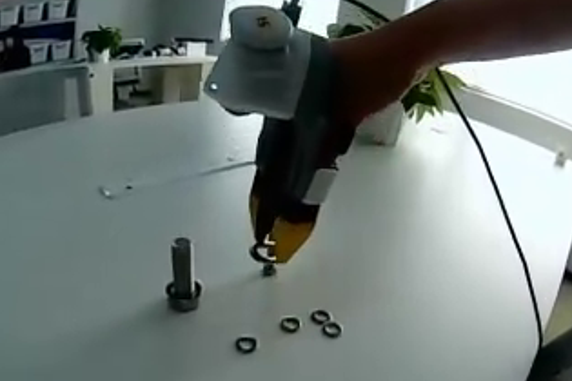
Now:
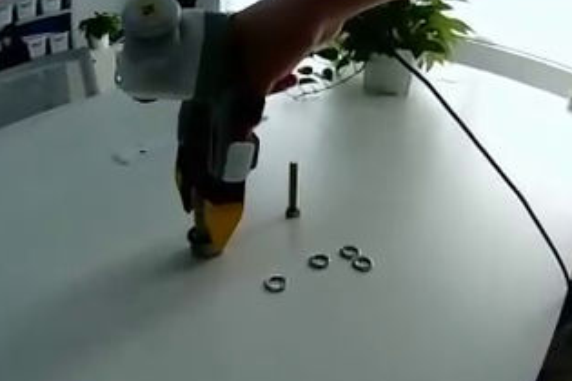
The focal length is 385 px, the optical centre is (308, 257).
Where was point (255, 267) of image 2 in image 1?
[227, 326]
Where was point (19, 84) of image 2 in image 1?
[17, 90]
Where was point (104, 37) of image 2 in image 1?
[105, 51]
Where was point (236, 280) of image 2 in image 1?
[210, 337]
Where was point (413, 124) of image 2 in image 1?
[397, 176]
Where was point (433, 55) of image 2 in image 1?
[423, 106]
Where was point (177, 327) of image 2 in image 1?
[149, 380]
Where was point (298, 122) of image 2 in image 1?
hidden
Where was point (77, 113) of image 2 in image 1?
[69, 134]
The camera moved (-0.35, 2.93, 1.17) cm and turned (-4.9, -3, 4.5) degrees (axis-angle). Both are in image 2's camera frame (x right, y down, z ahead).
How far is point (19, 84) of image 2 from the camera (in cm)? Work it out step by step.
Same point in image 1: (17, 90)
Lens distortion: too large to triangulate
Estimated depth ≈ 78.1 cm
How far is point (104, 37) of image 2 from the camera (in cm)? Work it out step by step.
Same point in image 1: (105, 51)
Lens distortion: too large to triangulate
Estimated depth ≈ 238.3 cm
